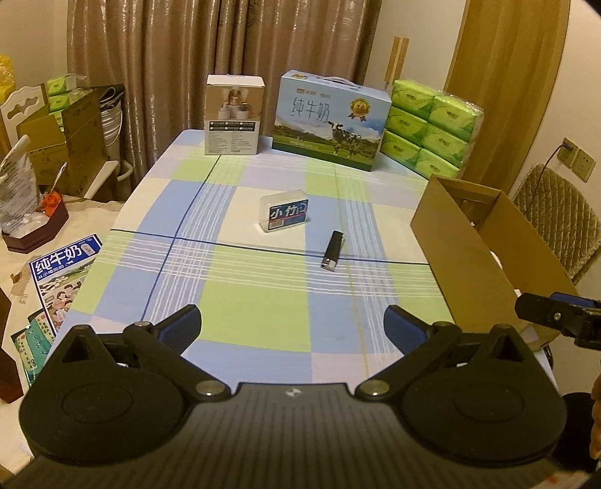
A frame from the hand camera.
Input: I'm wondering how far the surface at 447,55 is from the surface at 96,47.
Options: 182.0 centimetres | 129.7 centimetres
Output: 182.0 centimetres
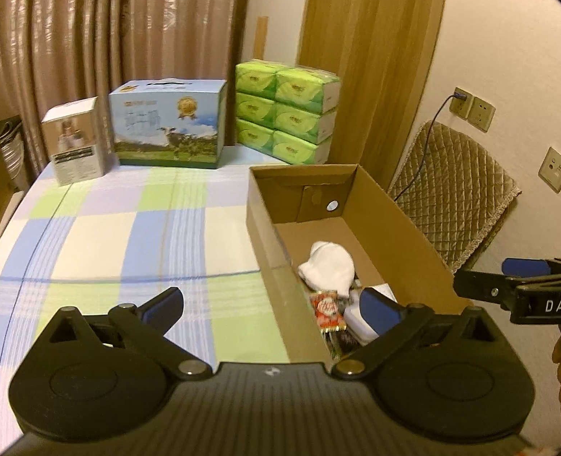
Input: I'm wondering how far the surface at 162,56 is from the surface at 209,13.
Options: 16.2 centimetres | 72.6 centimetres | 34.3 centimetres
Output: 34.3 centimetres
